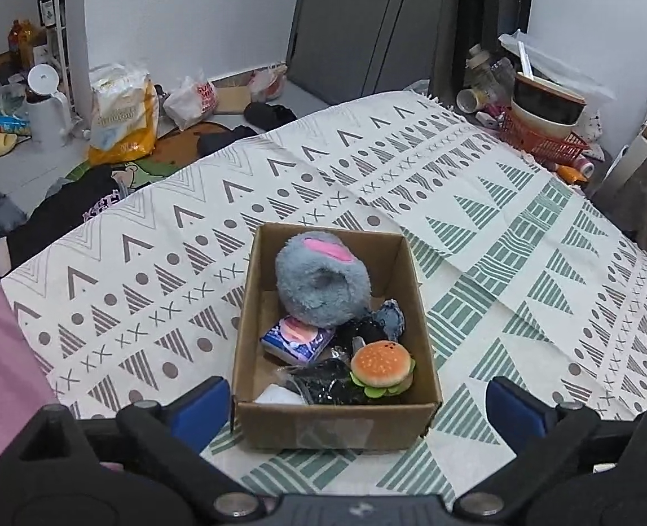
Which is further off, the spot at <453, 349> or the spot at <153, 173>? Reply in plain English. The spot at <153, 173> is the farther one.
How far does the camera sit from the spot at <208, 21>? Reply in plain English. I'd say 1339 mm.
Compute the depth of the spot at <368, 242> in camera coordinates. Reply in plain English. The camera is 433 mm from the spot at <368, 242>.
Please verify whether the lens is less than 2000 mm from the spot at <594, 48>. yes
